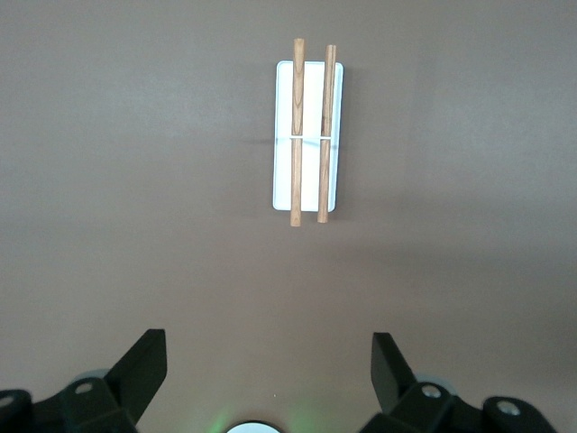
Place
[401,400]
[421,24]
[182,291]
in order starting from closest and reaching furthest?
[401,400] < [421,24] < [182,291]

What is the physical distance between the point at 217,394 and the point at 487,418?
0.681 m

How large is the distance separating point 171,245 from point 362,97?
41.5cm

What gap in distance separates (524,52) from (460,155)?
18.3 cm

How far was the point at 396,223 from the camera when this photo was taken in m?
0.608

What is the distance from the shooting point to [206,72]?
56.6 cm

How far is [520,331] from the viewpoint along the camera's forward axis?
0.642 meters

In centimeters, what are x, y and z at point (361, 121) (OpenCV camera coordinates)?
(11.7, -16.3, 57.6)

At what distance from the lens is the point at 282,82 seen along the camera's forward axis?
55.8cm

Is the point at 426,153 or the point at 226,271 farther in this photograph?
the point at 226,271

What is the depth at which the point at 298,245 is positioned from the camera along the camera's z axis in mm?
619

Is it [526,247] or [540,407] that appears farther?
[540,407]

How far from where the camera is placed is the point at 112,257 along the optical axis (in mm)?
629

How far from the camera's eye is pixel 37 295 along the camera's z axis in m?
0.646

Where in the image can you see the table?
[267,361]

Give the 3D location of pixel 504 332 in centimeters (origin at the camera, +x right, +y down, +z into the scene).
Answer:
(39.6, 20.8, 64.3)

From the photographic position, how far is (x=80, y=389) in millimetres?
105

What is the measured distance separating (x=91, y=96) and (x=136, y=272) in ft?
1.023
